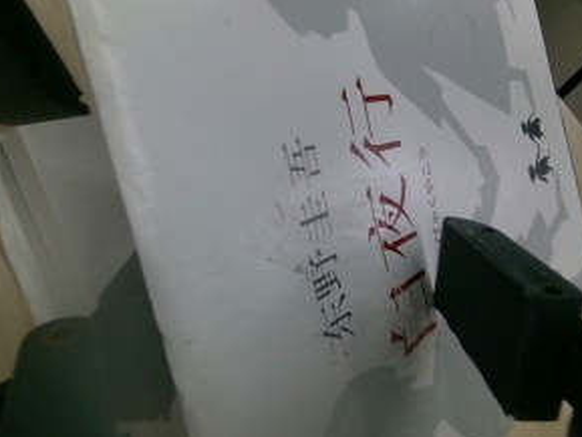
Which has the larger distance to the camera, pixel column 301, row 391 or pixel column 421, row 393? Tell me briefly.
It's pixel column 421, row 393.
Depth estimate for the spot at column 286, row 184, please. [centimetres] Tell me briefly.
7.8 cm from the camera.
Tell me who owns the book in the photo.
I can't tell who owns the book from the photo.
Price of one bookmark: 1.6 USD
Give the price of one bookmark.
One bookmark costs 1.6 USD.
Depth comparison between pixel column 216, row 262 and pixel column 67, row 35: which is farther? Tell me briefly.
The more distant is pixel column 67, row 35.
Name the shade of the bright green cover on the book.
The cover is white and grey, not green.
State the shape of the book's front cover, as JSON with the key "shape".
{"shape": "rectangular"}
